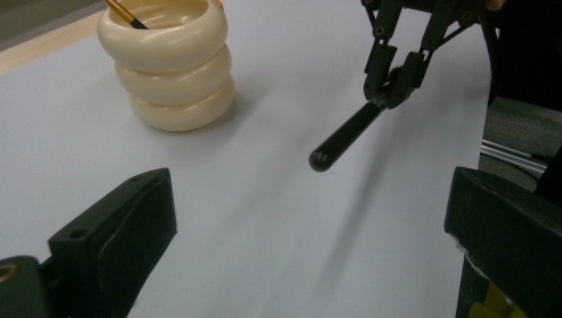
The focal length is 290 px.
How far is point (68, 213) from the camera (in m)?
0.220
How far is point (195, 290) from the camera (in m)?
0.188
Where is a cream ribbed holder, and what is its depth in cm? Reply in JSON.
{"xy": [170, 56], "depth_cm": 21.7}
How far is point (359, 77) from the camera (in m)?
0.353
